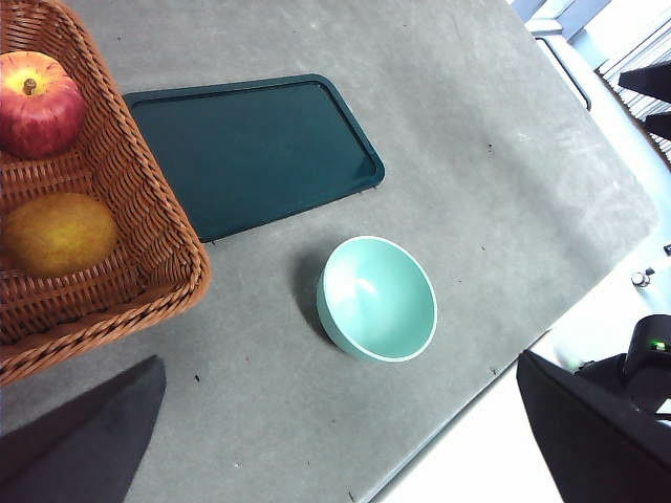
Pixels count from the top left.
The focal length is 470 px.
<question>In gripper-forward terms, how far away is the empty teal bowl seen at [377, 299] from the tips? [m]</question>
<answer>0.332 m in the pointing direction.</answer>
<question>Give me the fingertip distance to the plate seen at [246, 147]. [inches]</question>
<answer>16.1 in away.</answer>
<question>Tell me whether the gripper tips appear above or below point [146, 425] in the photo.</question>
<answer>The gripper tips appear above point [146, 425] in the photo.</answer>
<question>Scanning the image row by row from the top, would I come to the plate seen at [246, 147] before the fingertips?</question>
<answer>Yes.</answer>
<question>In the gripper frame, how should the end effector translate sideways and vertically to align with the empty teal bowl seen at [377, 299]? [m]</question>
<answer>Move 0.034 m to the right and 0.143 m down.</answer>
